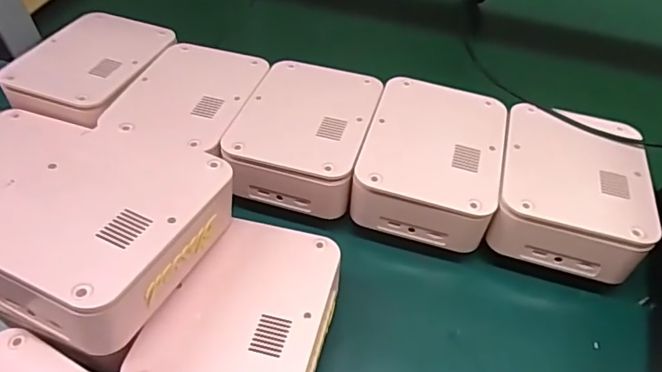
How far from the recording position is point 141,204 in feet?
0.96

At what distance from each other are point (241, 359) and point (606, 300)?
252mm

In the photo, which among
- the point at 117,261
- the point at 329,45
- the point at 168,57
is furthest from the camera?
the point at 329,45

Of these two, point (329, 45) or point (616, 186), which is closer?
point (616, 186)

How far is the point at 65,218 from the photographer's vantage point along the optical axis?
27.9 centimetres

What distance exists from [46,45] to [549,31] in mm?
509

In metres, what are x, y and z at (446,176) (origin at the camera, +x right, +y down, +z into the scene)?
(0.079, -0.006, 0.351)

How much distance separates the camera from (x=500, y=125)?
15.31 inches

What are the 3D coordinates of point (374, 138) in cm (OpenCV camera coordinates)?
(3.2, -3.4, 37.2)

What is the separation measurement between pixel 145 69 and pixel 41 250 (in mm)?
220

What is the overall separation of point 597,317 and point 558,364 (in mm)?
46

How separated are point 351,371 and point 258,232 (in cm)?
10.9

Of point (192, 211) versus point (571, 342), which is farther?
point (571, 342)

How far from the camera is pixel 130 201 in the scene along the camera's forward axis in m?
0.30

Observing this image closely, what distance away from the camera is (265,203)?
0.39 meters

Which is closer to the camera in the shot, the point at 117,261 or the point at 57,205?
the point at 117,261

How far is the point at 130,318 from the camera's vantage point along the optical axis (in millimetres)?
265

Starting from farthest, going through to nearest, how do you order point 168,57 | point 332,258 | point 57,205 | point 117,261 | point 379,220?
point 168,57 > point 379,220 > point 332,258 > point 57,205 > point 117,261

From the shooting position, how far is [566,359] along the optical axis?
1.102 ft

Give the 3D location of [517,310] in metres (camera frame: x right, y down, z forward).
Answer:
(0.130, 0.087, 0.357)

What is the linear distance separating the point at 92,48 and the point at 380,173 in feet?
0.91

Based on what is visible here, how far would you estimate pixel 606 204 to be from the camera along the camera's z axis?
0.33 m

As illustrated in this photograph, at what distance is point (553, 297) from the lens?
36.3cm
